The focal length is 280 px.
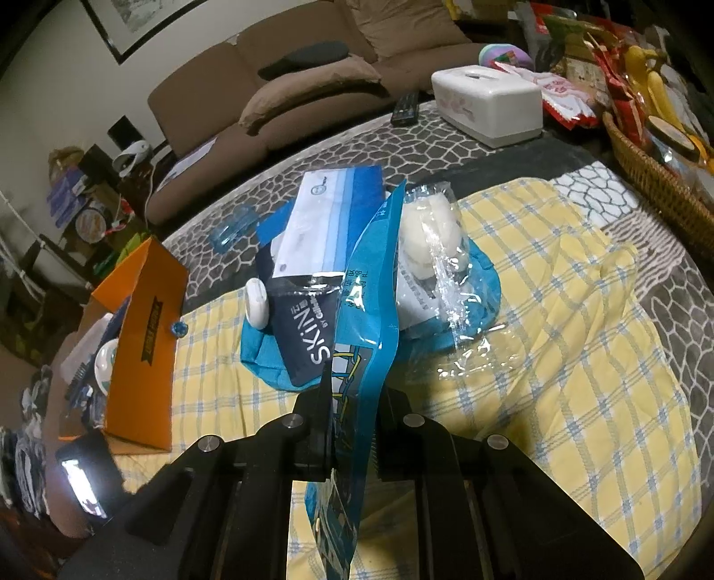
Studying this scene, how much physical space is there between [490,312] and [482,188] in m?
0.180

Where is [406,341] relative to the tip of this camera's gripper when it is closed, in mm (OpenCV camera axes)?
(39, -3, 67)

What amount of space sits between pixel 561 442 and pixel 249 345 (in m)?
0.263

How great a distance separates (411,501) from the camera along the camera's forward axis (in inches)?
5.60

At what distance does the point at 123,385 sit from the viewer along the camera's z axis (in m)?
0.205

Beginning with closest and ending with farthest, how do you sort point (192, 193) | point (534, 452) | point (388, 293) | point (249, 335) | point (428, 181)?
point (388, 293) → point (534, 452) → point (249, 335) → point (428, 181) → point (192, 193)

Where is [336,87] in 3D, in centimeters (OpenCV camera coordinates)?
(-4.9, -71.0, 73.9)

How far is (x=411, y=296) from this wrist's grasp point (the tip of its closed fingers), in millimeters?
96

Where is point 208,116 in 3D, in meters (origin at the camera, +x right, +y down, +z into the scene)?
(-0.767, -0.970, 1.100)

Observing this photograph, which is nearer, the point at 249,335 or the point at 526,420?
the point at 526,420

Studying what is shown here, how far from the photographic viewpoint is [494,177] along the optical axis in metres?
0.285

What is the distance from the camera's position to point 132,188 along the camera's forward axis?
84.4 cm

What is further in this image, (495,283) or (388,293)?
(495,283)

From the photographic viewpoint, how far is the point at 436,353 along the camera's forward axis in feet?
0.628

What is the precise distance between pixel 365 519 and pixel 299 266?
0.206 m

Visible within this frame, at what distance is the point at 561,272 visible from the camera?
18.9 centimetres

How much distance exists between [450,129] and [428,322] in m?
0.369

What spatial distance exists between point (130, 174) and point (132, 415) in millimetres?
1181

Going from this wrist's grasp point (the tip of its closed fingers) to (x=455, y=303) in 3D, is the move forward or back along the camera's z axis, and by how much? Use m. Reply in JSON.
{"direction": "forward", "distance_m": 0.051}

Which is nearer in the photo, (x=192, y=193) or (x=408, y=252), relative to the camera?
(x=408, y=252)

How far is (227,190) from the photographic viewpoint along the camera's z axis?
95.0 cm

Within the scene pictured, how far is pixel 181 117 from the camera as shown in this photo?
106.9cm

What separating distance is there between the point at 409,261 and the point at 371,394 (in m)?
0.148

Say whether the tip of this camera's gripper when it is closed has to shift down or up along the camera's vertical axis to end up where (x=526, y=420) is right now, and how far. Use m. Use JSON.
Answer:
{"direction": "down", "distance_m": 0.046}

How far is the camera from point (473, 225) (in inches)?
10.05

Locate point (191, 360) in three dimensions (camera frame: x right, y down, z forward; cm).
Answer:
(-19.4, 7.8, 29.0)

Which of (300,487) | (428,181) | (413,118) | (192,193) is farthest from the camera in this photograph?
(192,193)
